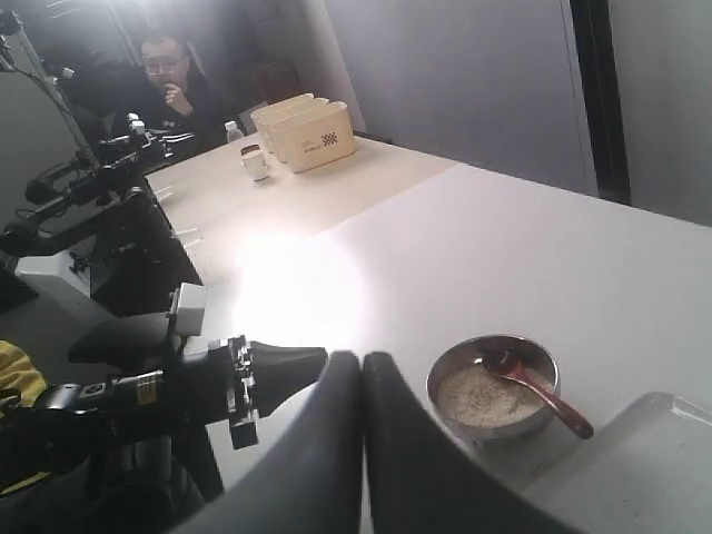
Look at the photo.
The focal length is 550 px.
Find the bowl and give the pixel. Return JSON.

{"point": [490, 428]}

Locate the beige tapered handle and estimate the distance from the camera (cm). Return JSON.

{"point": null, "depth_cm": null}

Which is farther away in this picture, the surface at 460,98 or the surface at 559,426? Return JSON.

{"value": "surface at 460,98"}

